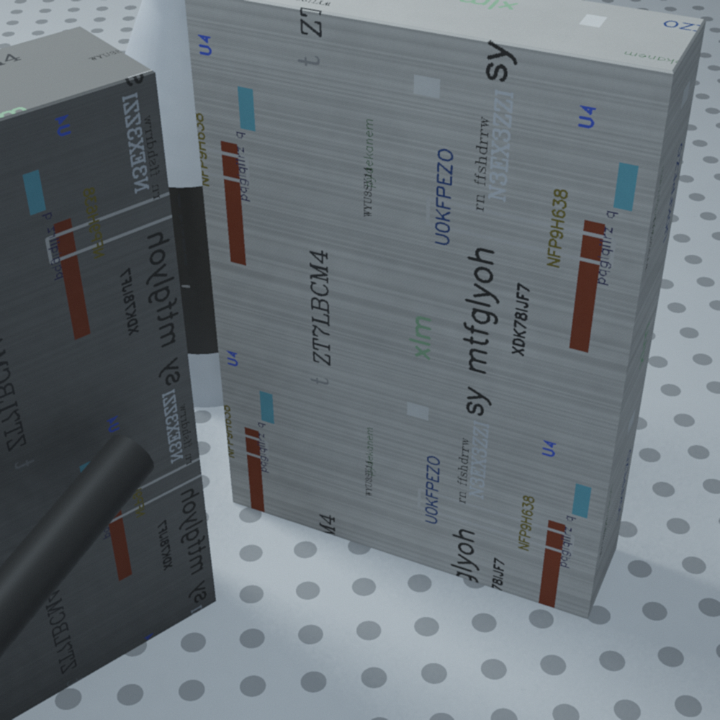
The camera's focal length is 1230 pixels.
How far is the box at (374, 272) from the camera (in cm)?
55.8
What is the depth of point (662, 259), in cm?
52.4
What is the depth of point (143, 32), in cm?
62.0
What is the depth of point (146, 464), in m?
0.495
